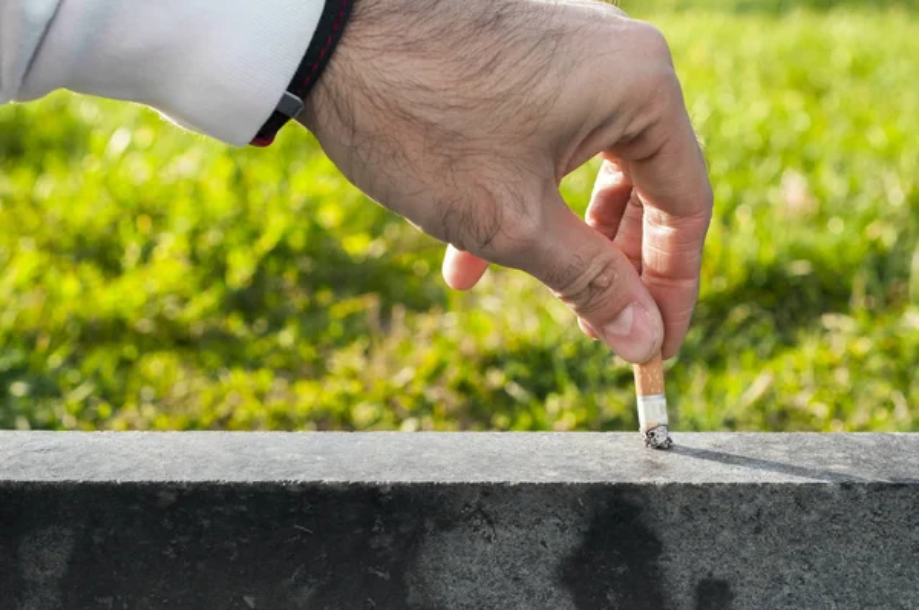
width of the cigarette filter at 653,403:
0.7 centimeters
sensor-to-cigarette filter at 653,403 distance:
49.8 centimeters
